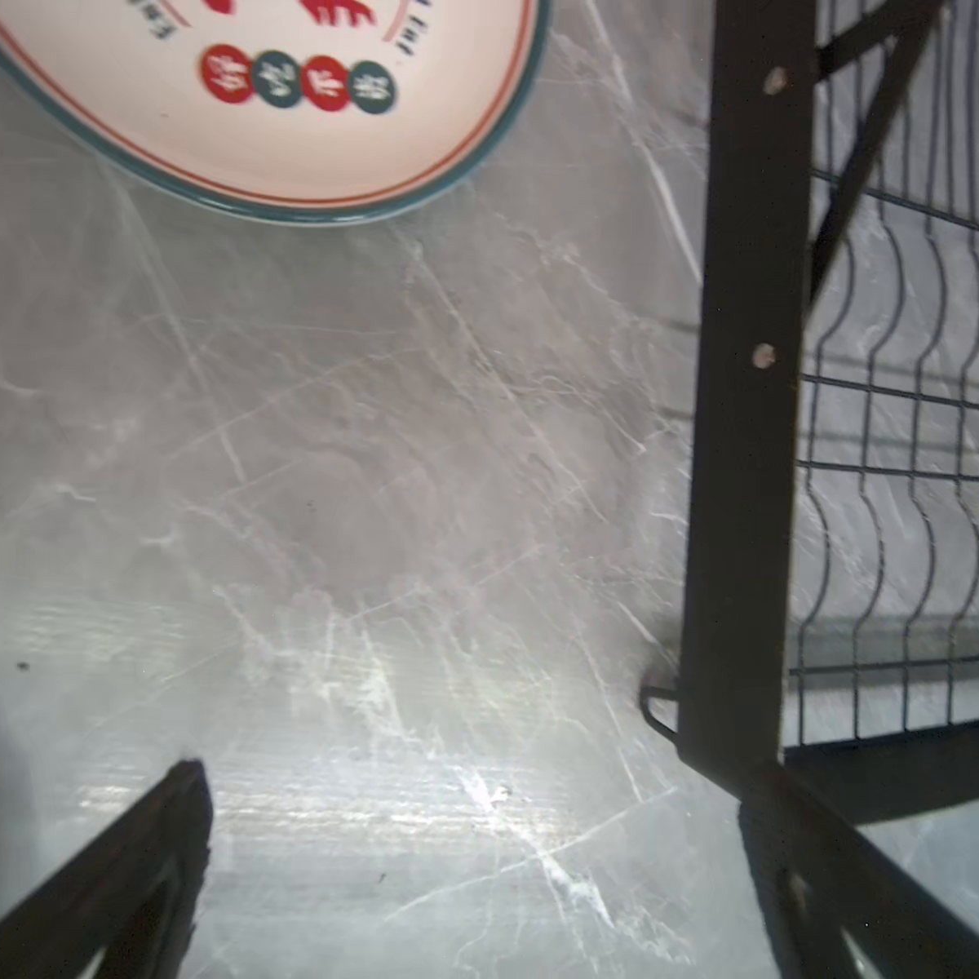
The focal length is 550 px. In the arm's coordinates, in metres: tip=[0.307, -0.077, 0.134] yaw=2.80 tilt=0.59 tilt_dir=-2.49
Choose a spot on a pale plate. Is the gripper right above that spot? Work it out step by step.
Pale plate: at (290, 110)
Going straight down, the gripper lands at: (365, 629)
Offset right in the picture ≈ -0.028 m
Offset up in the picture ≈ 0.176 m
Picture right, in the arm's axes = (cos(yaw), sin(yaw)) = (cos(2.80), sin(2.80)) = (-0.942, 0.335)
Picture up, in the arm's axes = (-sin(yaw), cos(yaw)) = (-0.335, -0.942)
Move = offset right × picture right + offset up × picture up = -0.028 × (-0.942, 0.335) + 0.176 × (-0.335, -0.942) = (-0.033, -0.175) m
New position = tip + move = (0.307, -0.077) + (-0.033, -0.175) = (0.274, -0.252) m
Length of the move = √((-0.033)² + (-0.175)²) = 0.178 m
Lined up (within 0.02 m)? 0.178 ≥ 0.02, so no
